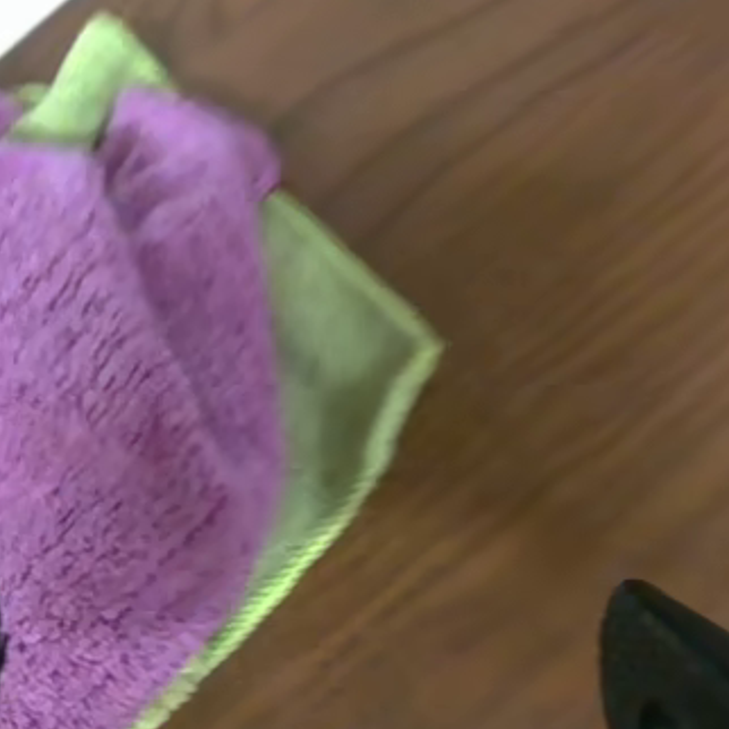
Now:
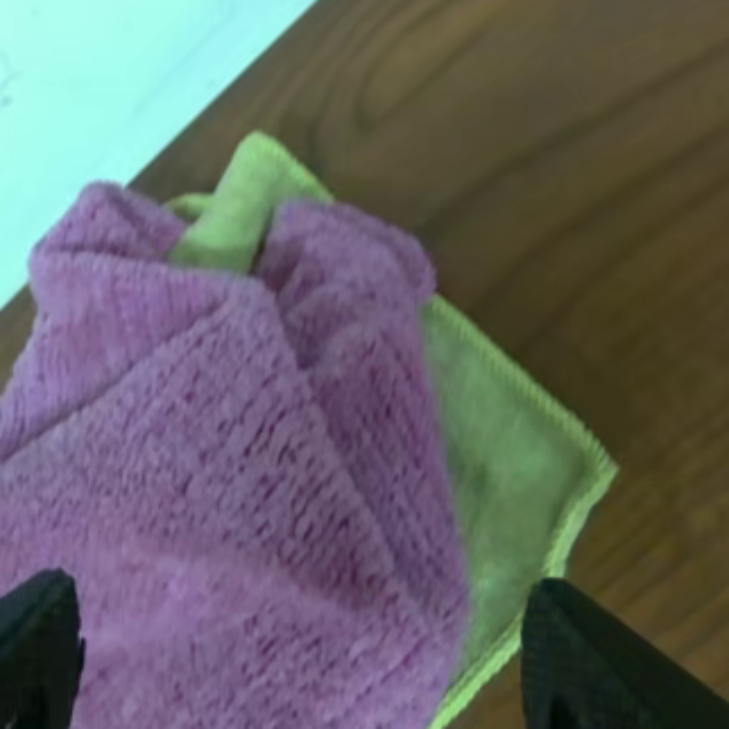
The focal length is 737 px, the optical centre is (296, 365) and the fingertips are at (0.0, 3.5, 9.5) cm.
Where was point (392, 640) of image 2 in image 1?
[195, 494]
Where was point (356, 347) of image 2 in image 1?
[179, 215]
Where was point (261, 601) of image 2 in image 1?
[63, 468]
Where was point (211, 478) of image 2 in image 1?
[10, 331]
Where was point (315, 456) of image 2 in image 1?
[123, 307]
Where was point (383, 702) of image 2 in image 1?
[187, 567]
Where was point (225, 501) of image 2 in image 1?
[23, 354]
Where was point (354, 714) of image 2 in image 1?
[156, 581]
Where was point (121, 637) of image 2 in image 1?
out of view
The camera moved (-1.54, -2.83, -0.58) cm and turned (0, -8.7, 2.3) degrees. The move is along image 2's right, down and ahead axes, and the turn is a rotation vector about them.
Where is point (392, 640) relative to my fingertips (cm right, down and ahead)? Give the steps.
In image 1: (195, 494)
Lens distortion: small
Corrected for the turn = (195, 494) rotated by (0, 8.7, -2.3) degrees = (313, 495)
Parallax in y = 495 - 640 = -145 px
Pixels from centre = 495 - 365 = 130 px
Depth = (focal length * move down - pixels from centre * move ahead) / parallax = (737 * (-2.83) - 130 * (-0.58)) / (-145) = (-2085.71 - (-75.4)) / (-145) = -2010.31 / (-145) = 13.9 cm
Right of the camera = (x - centre x) * depth / focal length = (392 - 296) * 13.9 / 737 = 1.8 cm
Down from the camera = (y - centre y) * depth / focal length = (640 - 365) * 13.9 / 737 = 5.2 cm
From the fingertips = (right, down, depth) - fingertips = (1.8, 5.2, 13.9) - (0.0, 3.5, 9.5) = (1.8, 1.7, 4.4) cm
Is that point where the fingertips would close? no
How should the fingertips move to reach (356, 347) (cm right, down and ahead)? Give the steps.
In image 1: (179, 215)
Lens distortion: small
Corrected for the turn = (179, 215) rotated by (0, 8.7, -2.3) degrees = (286, 219)
Parallax in y = 219 - 347 = -128 px
Pixels from centre = 219 - 365 = -146 px
Depth = (focal length * move down - pixels from centre * move ahead) / parallax = (737 * (-2.83) - (-146) * (-0.58)) / (-128) = (-2085.71 - 84.68) / (-128) = -2170.39 / (-128) = 17.0 cm
Right of the camera = (x - centre x) * depth / focal length = (356 - 296) * 17.0 / 737 = 1.4 cm
Down from the camera = (y - centre y) * depth / focal length = (347 - 365) * 17.0 / 737 = -0.4 cm
From the fingertips = (right, down, depth) - fingertips = (1.4, -0.4, 17.0) - (0.0, 3.5, 9.5) = (1.4, -3.9, 7.5) cm
Is that point where the fingertips would close? no
